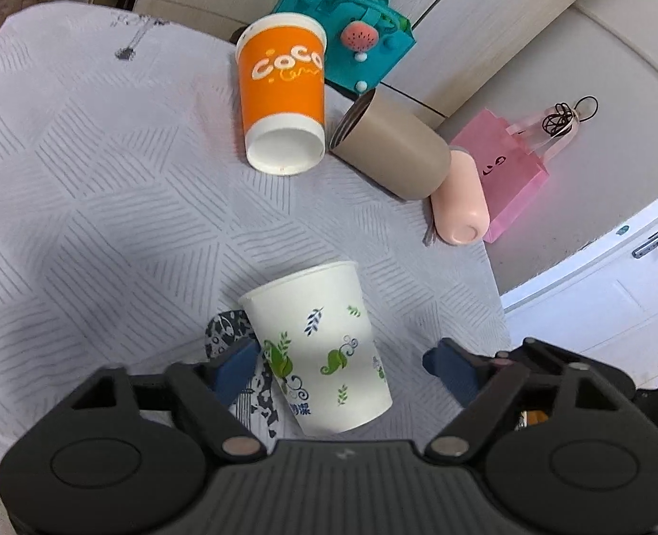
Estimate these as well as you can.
Does the teal bag at pixel (349, 37) fall at a range of less than 1.4 m from the camera?
[a] Yes [b] No
[a] Yes
Which is the more faraway one, the spot at pixel (501, 86) or the grey tablecloth at pixel (100, 203)?
[a] the spot at pixel (501, 86) [b] the grey tablecloth at pixel (100, 203)
[a] the spot at pixel (501, 86)
Q: distance between the tan cup at pixel (394, 149) and the grey tablecloth at pixel (100, 203)?
[a] 0.144 m [b] 0.240 m [c] 0.401 m [d] 0.086 m
[b] 0.240 m
which is deeper the spot at pixel (312, 430) or the tan cup at pixel (394, 149)
[a] the spot at pixel (312, 430) [b] the tan cup at pixel (394, 149)
[b] the tan cup at pixel (394, 149)
Ranking the spot at pixel (235, 210) and the pink cylinder at pixel (460, 197) by distance from the camera, which comes out farther?
[a] the spot at pixel (235, 210) [b] the pink cylinder at pixel (460, 197)
[b] the pink cylinder at pixel (460, 197)
The spot at pixel (377, 446) — depth?
[a] 0.013 m [b] 0.006 m [c] 0.061 m [d] 0.029 m
[c] 0.061 m
What is the Euclidean distance between the teal bag at pixel (349, 37) and the spot at pixel (501, 86)?
[a] 0.668 m [b] 1.367 m [c] 2.798 m
[a] 0.668 m
